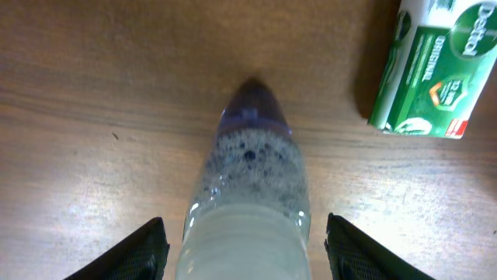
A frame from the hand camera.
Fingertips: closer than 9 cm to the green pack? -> No
